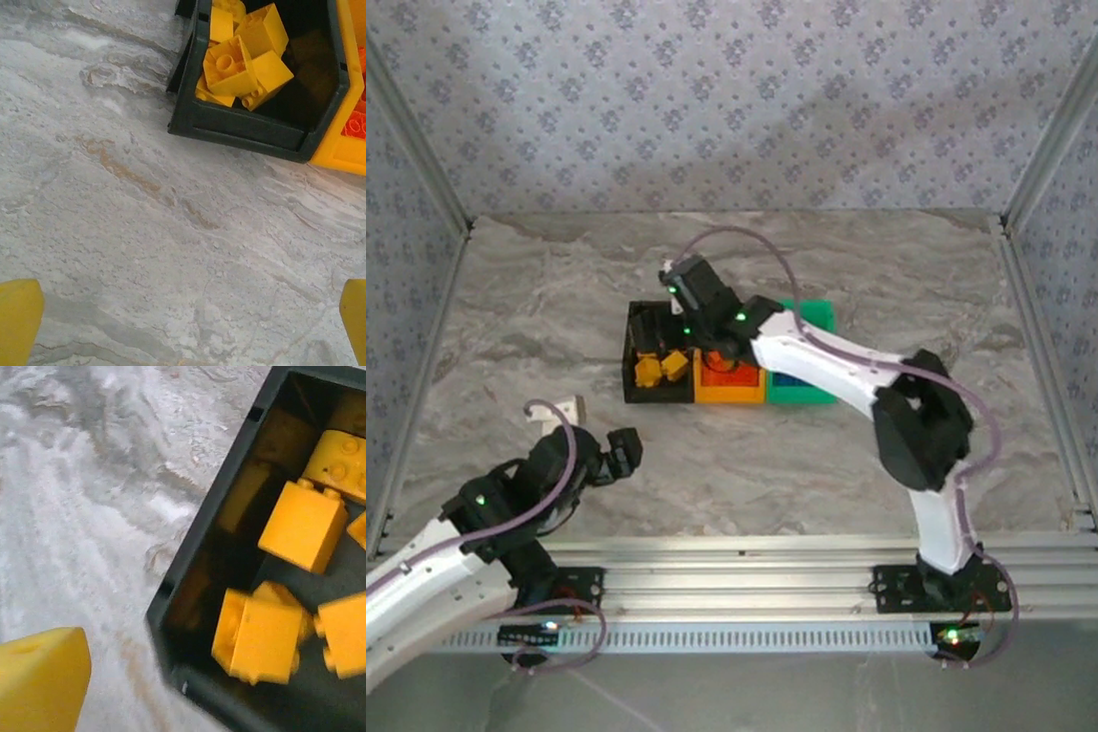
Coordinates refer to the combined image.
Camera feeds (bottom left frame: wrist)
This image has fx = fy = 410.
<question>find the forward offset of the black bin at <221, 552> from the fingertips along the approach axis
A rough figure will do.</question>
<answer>Roughly 4in.</answer>
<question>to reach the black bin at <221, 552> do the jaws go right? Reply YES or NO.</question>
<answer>NO</answer>
